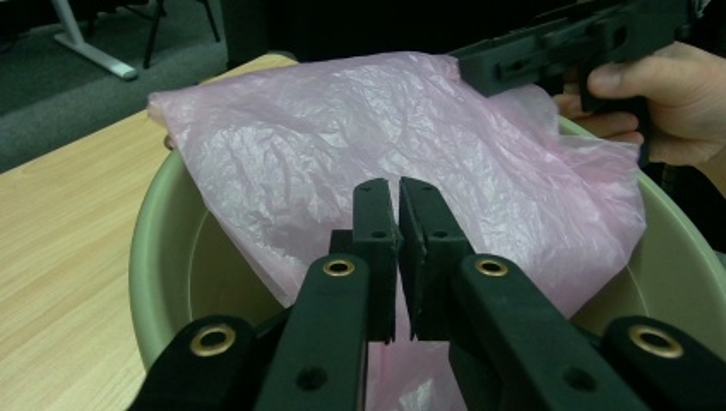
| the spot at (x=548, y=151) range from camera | 18cm |
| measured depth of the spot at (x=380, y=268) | 8cm |
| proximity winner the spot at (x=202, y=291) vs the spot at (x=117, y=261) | the spot at (x=202, y=291) |
